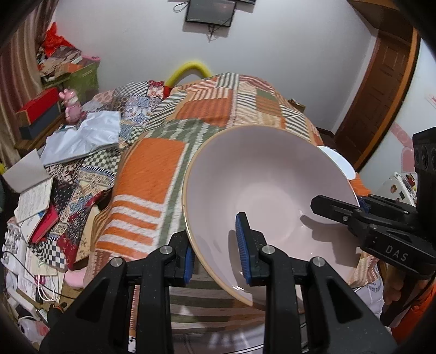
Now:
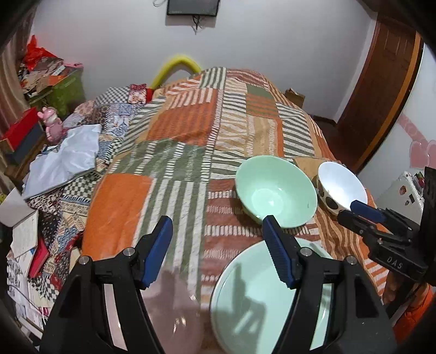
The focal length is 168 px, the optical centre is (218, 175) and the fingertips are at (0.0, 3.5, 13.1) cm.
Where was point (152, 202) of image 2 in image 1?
[187, 157]
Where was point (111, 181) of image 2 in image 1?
[147, 143]
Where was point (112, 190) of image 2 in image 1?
[148, 149]
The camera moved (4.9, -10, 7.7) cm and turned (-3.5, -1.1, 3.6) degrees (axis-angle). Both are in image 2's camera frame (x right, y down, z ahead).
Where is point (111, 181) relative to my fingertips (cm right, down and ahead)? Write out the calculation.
Same point in image 1: (147, 143)
Lens distortion: too large to triangulate
Estimated depth ≈ 28.5 cm
Right of the camera ≈ -21.4 cm
Down from the camera ≈ 1.1 cm
Offset = (right, down, depth) − fingertips = (-21.4, 1.1, 28.5) − (0.0, 3.5, 13.1) = (-21.4, -2.4, 15.4) cm
Between the fingers? no
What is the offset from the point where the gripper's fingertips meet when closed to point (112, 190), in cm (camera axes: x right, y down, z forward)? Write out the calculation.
Same point in image 1: (148, 149)
Lens distortion: too large to triangulate
Estimated depth ≈ 27.0 cm
Right of the camera ≈ -20.0 cm
Down from the camera ≈ 2.8 cm
Offset = (right, down, depth) − fingertips = (-20.0, 2.8, 27.0) − (0.0, 3.5, 13.1) = (-20.0, -0.7, 13.9) cm
Between the fingers? no
